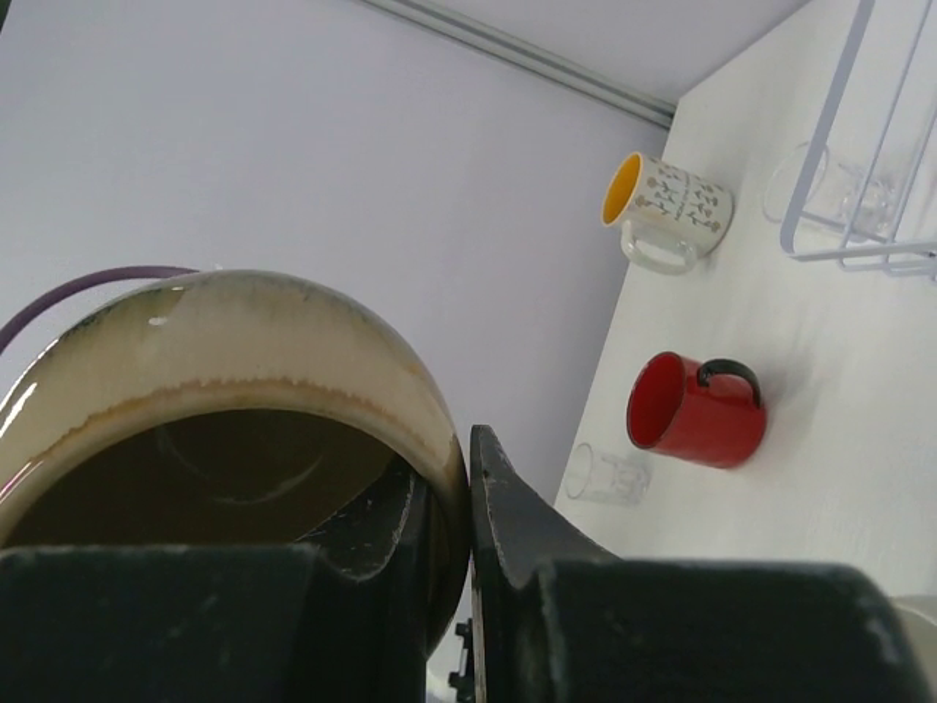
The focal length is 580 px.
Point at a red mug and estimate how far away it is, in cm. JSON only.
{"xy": [694, 410], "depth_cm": 46.2}
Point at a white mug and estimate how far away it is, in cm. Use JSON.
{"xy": [668, 208], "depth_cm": 61.5}
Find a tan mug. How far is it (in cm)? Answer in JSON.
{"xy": [232, 421], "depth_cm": 14.8}
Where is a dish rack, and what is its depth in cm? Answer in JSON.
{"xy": [876, 88], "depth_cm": 47.8}
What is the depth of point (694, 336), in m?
0.628
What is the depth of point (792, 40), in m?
0.622
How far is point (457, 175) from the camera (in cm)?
87.5
